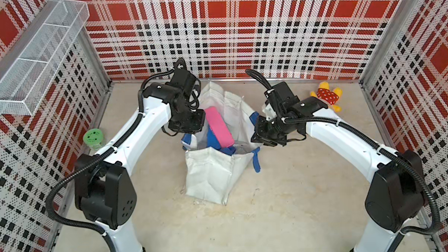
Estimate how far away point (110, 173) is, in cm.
45.9
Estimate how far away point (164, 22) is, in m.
1.052
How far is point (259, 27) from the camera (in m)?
1.081
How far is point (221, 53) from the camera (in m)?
1.179
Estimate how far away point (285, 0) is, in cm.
98.6
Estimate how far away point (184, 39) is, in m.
1.118
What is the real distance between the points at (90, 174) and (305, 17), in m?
0.901
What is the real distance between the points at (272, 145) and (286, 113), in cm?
16.8
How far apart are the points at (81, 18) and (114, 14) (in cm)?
19.5
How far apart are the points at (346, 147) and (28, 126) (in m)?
0.844
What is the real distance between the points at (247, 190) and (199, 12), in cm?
66.0
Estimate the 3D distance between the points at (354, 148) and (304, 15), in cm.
67.0
